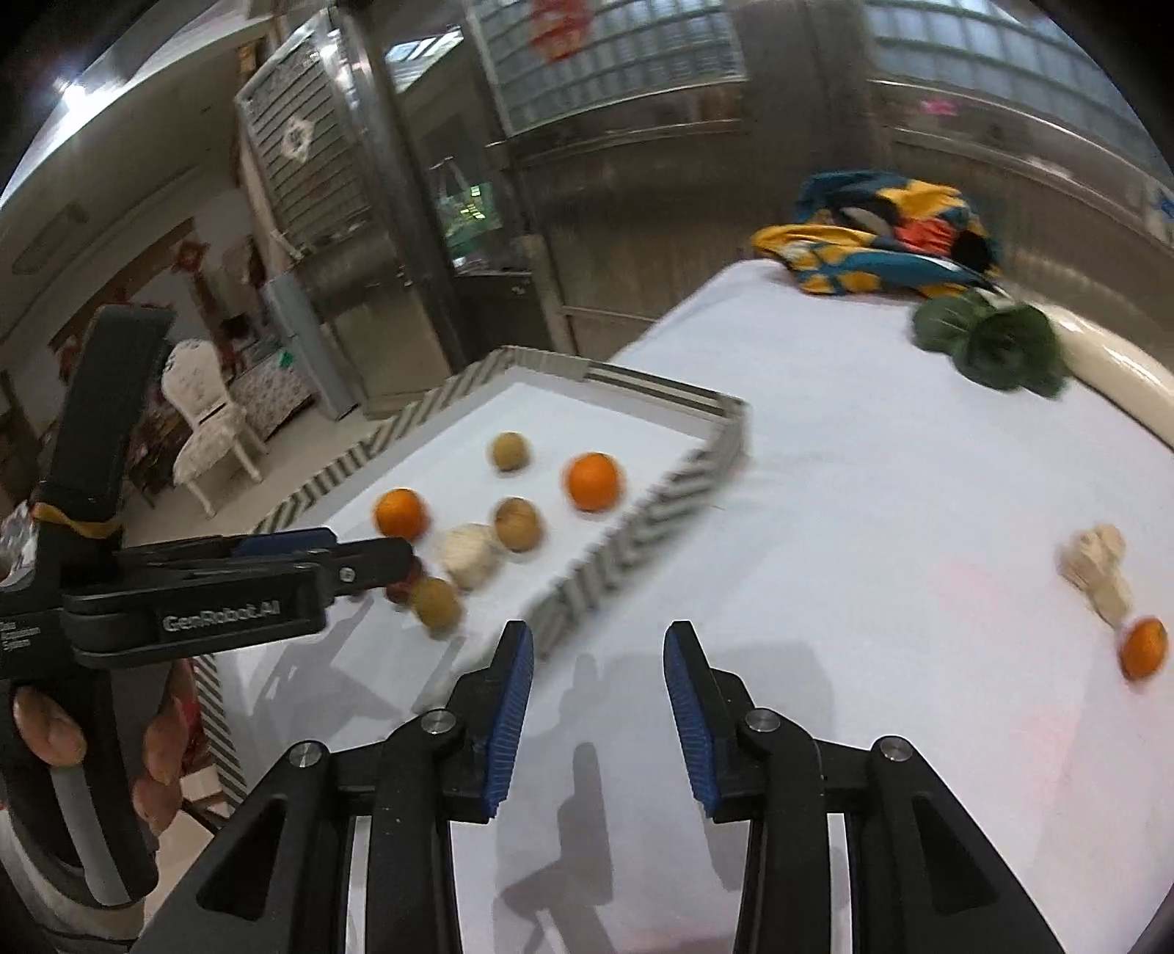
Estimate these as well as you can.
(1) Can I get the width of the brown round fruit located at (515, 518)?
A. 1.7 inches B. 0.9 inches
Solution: B
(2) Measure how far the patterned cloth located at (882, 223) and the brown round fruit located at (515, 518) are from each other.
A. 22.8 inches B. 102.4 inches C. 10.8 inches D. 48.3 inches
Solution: A
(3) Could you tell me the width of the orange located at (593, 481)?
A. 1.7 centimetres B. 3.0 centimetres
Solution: B
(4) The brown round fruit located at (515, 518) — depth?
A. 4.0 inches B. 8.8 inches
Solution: B
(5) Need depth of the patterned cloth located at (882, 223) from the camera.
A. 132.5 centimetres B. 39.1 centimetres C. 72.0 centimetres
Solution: B
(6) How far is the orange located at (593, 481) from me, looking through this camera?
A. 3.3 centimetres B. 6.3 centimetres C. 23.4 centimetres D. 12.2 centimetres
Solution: C
